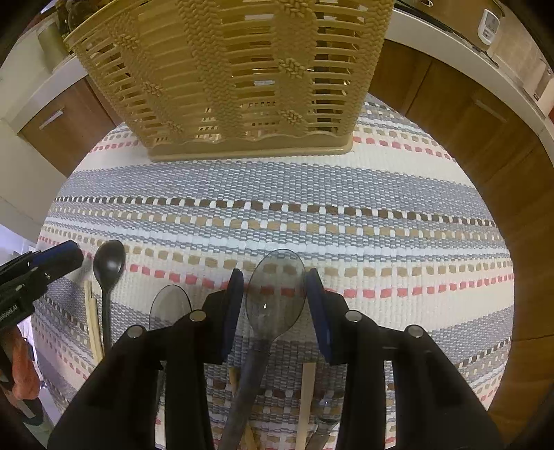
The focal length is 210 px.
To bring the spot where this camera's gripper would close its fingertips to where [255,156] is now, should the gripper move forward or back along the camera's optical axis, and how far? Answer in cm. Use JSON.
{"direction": "forward", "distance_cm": 3.3}

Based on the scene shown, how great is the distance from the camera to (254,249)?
0.463ft

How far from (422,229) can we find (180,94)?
195 millimetres

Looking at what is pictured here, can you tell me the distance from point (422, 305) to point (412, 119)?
377 mm

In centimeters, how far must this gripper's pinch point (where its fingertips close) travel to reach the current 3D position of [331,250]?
4.2

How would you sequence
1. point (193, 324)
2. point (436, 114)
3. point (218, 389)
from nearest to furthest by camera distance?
1. point (193, 324)
2. point (218, 389)
3. point (436, 114)

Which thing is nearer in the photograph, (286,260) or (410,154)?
(286,260)

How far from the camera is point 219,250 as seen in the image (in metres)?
0.142

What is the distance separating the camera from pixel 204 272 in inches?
5.40

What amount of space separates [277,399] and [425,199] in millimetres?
190

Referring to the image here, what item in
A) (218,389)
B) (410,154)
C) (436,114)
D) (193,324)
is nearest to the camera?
(193,324)

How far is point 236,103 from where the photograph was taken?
112 millimetres

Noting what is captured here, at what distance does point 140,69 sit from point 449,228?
0.250m

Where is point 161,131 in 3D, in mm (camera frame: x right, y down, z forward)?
(-87, -72, 134)

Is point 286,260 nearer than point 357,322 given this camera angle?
No

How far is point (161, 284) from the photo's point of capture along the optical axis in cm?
13.5

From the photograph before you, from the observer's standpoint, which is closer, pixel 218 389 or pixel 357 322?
pixel 357 322

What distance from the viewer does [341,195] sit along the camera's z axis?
0.496ft

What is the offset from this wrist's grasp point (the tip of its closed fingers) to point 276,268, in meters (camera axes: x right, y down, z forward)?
(-0.001, -0.009, 0.006)

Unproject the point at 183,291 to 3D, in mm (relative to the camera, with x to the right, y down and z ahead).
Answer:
(-64, 46, 133)

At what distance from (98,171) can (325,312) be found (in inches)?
10.36

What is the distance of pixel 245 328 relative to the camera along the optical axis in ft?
0.406

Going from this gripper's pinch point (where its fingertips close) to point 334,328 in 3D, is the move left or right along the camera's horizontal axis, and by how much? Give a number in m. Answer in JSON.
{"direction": "right", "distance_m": 0.023}

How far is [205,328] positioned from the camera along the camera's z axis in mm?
74

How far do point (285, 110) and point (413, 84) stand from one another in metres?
0.314

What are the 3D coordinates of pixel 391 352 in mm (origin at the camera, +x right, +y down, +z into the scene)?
(47, 52, 66)

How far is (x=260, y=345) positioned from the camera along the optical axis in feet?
0.392
